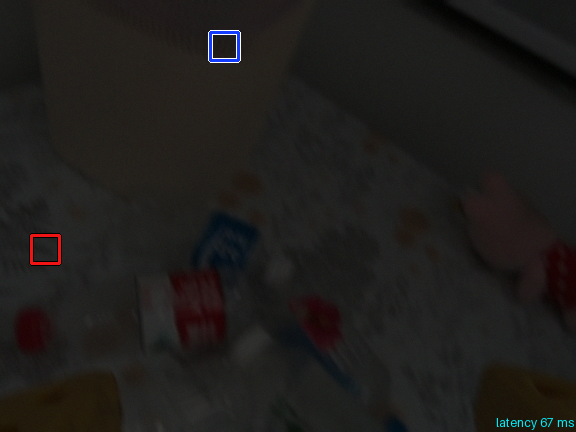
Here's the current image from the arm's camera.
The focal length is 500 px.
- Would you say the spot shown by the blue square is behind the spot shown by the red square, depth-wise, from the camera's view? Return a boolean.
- False
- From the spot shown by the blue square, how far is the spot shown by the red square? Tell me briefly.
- 9.8 inches
